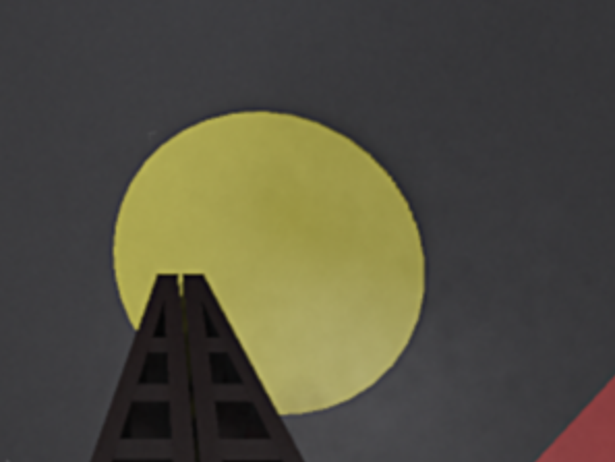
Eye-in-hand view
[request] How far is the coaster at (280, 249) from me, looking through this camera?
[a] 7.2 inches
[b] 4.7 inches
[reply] a
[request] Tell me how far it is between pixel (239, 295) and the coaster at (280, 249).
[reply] 0.8 inches
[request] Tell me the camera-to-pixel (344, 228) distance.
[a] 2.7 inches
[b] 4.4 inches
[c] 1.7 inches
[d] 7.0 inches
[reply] d
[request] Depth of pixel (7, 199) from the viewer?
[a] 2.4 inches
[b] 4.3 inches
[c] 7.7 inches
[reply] c
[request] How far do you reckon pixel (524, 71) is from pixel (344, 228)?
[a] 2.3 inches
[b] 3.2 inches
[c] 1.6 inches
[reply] a
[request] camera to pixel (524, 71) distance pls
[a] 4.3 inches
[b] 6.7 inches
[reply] b
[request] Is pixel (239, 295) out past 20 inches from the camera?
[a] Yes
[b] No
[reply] b
